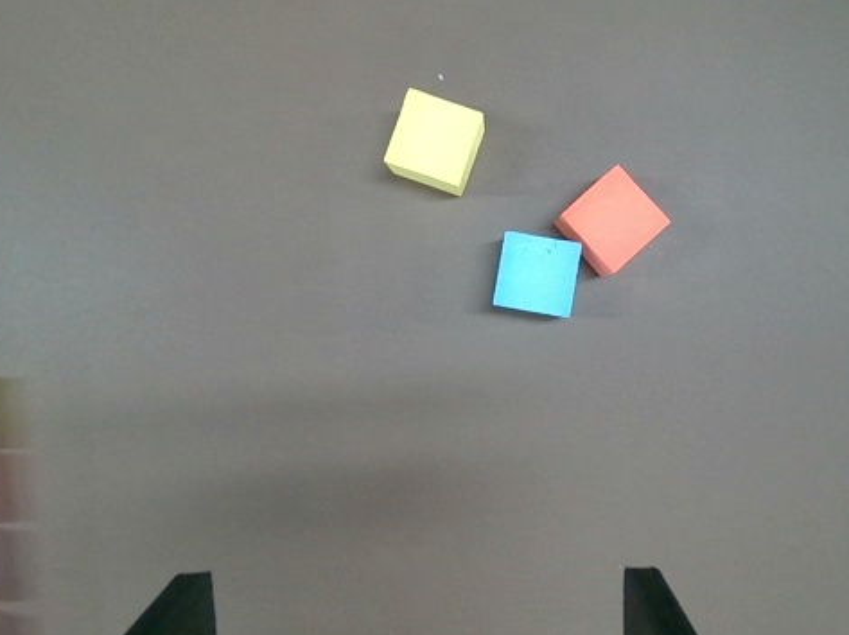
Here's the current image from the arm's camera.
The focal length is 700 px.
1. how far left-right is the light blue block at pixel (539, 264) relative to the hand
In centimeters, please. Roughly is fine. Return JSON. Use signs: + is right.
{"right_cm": 7}
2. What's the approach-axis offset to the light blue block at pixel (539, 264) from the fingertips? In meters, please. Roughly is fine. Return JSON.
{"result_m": 0.39}
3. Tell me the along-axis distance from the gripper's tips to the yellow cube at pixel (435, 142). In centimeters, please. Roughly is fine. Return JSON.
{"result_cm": 40}
